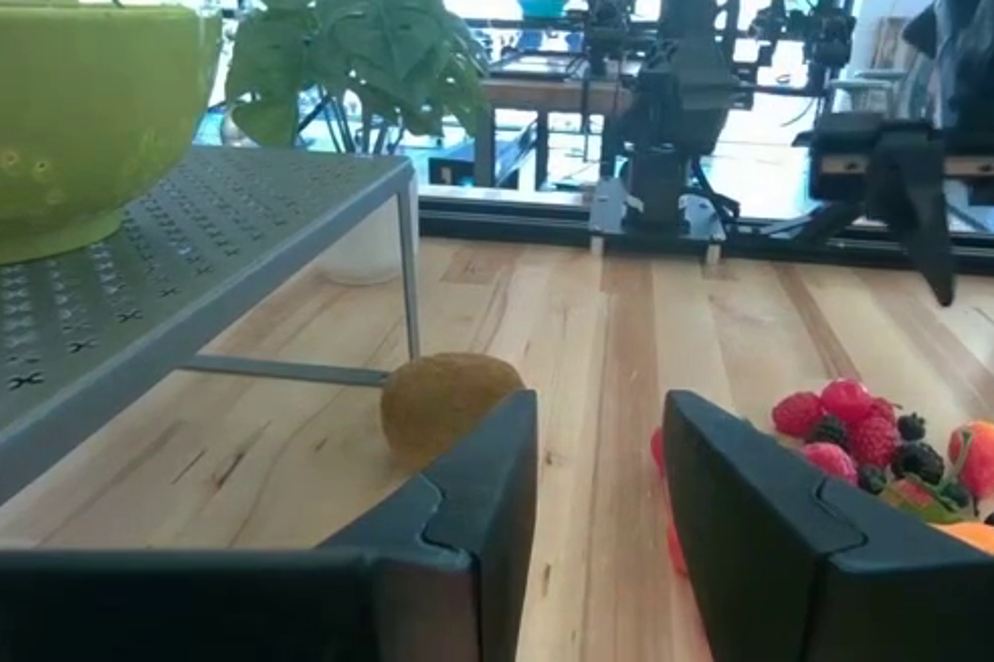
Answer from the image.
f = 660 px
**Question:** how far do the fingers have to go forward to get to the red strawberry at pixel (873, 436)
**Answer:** about 196 mm

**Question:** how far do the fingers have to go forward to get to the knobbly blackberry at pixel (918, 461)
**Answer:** about 180 mm

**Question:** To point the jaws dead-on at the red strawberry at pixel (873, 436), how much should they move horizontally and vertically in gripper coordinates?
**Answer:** right by 154 mm, down by 123 mm

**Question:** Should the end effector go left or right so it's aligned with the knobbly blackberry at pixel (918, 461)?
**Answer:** right

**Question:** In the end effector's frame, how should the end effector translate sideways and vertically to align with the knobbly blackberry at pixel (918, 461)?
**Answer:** right by 170 mm, down by 127 mm

